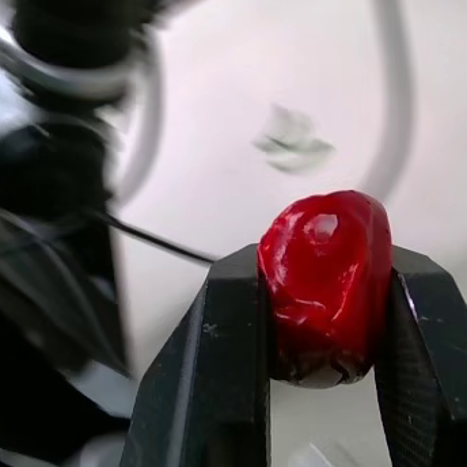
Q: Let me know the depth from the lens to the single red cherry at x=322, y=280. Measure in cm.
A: 7.3 cm
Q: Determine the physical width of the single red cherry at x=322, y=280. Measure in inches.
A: 0.7 in
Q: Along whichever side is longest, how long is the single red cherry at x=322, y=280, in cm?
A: 2.7 cm
